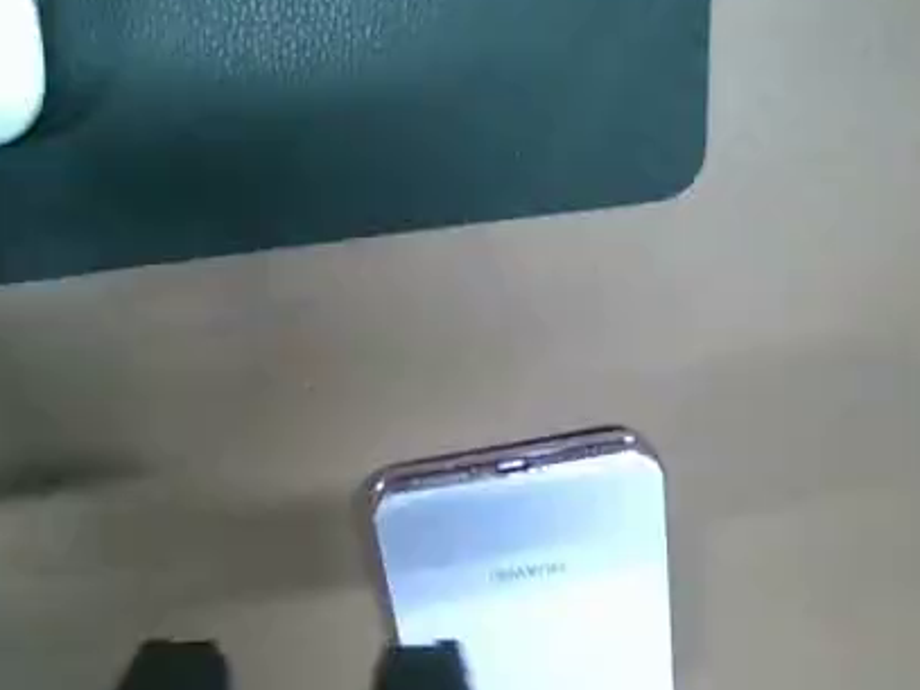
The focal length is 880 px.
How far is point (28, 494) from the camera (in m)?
0.231
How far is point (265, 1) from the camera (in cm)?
18.7
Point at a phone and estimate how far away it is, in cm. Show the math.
Location: (518, 553)
Edge pixels: (384, 607), (668, 565)
Size in the image = sqrt((668 - 384)**2 + (607 - 565)**2) = 287 px
True size ~ 7.6 cm
Depth = focal length * true size / size in the image = 880 * 7.6 / 287 = 23.3 cm
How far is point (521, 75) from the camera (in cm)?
19.5
